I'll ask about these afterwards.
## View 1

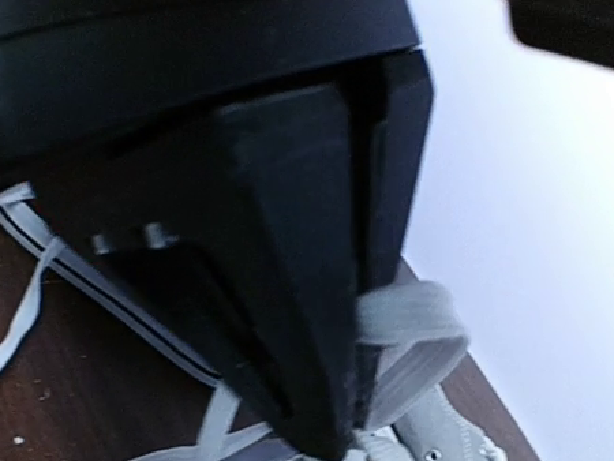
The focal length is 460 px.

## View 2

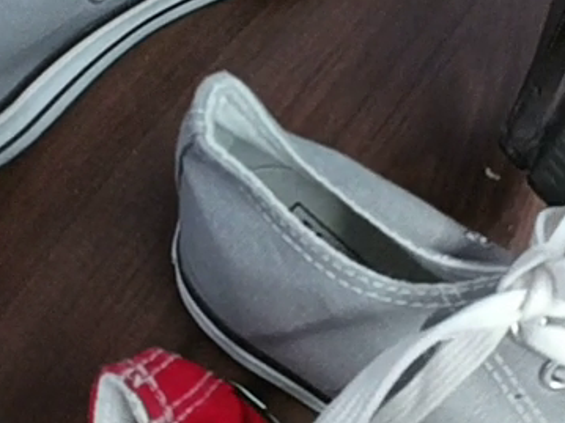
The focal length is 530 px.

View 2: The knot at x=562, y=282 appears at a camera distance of 10.3 cm.
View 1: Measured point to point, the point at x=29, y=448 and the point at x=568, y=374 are 55.6 cm apart.
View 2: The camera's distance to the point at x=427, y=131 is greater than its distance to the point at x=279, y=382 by 5.9 cm.
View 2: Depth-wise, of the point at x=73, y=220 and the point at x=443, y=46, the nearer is the point at x=73, y=220.
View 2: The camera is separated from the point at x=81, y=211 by 18.5 cm.
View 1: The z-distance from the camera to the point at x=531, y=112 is 54.1 cm.
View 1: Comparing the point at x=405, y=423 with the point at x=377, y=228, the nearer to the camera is the point at x=377, y=228.
